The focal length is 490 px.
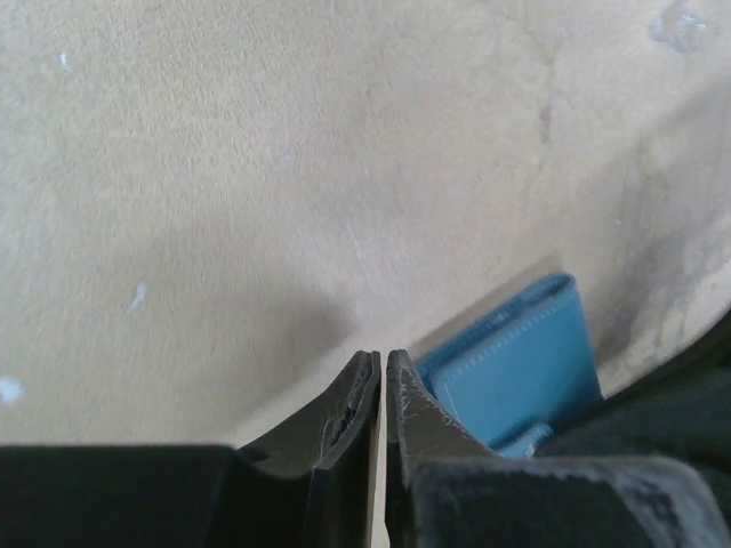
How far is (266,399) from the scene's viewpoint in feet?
0.521

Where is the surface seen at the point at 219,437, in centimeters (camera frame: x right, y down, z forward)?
(-4.5, 5.1, 15.5)

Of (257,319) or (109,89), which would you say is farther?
(257,319)

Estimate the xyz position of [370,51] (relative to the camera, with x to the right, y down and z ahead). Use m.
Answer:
(0.002, -0.067, 0.149)

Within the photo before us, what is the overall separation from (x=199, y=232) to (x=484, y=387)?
4.34 inches

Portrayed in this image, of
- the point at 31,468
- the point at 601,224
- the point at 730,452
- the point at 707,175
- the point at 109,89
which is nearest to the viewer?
the point at 31,468

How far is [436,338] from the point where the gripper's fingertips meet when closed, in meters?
0.040

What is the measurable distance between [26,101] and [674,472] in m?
0.142

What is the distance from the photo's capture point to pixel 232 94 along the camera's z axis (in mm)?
136

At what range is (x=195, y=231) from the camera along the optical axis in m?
0.140

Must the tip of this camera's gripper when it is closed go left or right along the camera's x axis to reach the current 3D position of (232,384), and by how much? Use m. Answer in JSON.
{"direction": "left", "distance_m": 0.046}

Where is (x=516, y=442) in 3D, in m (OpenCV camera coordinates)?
(0.058, 0.065, 0.183)

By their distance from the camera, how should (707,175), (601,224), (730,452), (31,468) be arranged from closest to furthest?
1. (31,468)
2. (730,452)
3. (601,224)
4. (707,175)

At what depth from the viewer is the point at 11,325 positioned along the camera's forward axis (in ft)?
0.418

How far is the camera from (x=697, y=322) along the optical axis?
0.828 feet

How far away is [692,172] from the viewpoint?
0.735 ft

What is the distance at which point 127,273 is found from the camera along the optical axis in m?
0.135

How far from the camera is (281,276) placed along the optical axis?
152mm

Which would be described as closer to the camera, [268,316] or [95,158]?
[95,158]

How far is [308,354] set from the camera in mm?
162

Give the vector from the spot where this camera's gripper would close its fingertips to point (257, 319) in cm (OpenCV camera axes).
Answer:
(-3.8, -1.3, 0.4)

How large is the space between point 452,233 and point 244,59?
0.086 metres

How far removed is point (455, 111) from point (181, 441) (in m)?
0.136

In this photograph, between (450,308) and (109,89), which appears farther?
(450,308)

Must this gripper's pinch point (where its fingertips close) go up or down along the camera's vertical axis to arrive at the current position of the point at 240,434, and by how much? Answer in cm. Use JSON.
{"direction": "down", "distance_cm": 2.4}

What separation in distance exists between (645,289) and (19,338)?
24.4 cm

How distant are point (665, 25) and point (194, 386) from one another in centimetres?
23.0
